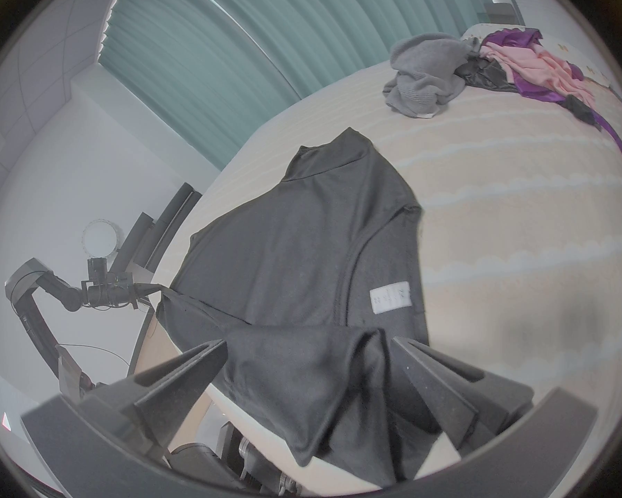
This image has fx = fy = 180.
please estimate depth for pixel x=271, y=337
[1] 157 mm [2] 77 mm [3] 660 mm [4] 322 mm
1
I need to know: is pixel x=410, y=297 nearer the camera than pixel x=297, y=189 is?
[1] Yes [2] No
1
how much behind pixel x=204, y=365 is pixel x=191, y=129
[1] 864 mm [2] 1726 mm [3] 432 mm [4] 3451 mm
2
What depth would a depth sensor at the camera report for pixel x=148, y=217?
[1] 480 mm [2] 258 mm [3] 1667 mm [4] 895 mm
3
